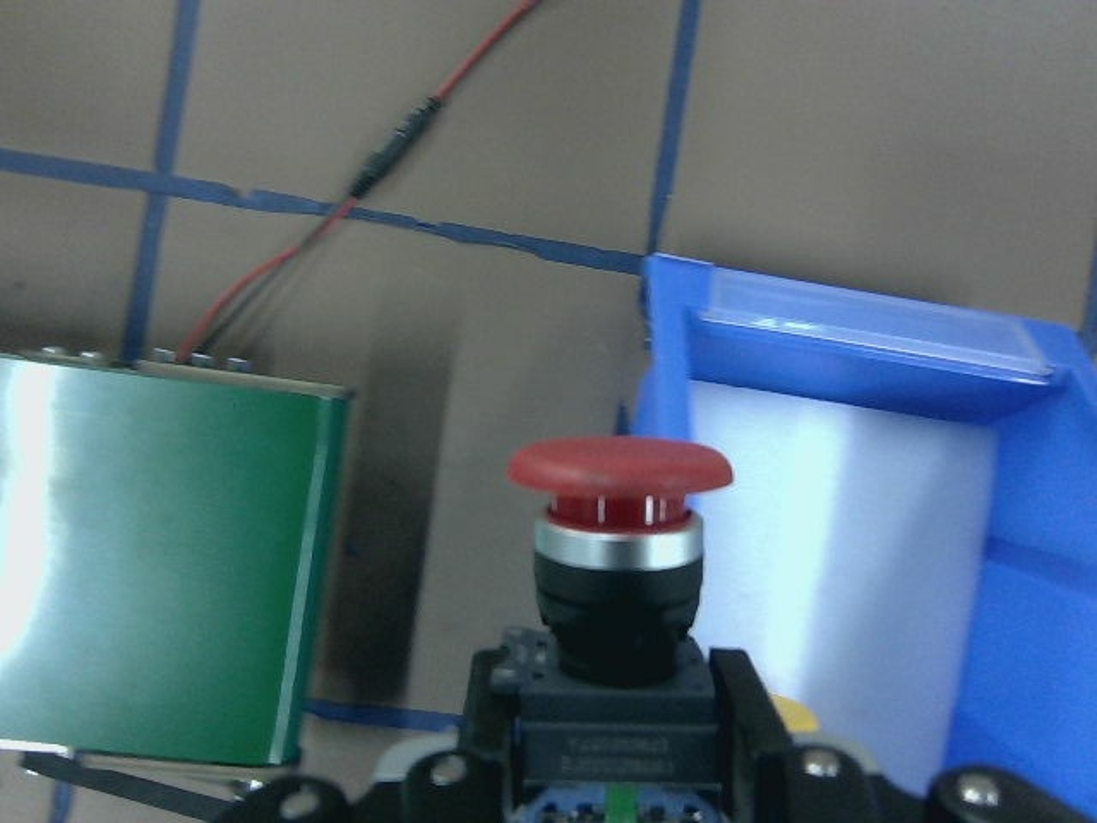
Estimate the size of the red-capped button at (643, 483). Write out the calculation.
True span ≈ 3.8 cm
Opposite edges: (520, 483), (727, 483)
Apparent span = 727 − 520 = 207 px
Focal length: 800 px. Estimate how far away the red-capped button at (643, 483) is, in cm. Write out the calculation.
Depth = focal length × true span ÷ apparent span = 800 × 3.8 ÷ 207 = 14.7 cm
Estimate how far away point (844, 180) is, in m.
0.404
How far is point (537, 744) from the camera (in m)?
0.131
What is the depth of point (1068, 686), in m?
0.328
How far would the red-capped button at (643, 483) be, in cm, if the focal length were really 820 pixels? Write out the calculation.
Depth = focal length × true span ÷ apparent span = 820 × 3.8 ÷ 207 = 15.1 cm
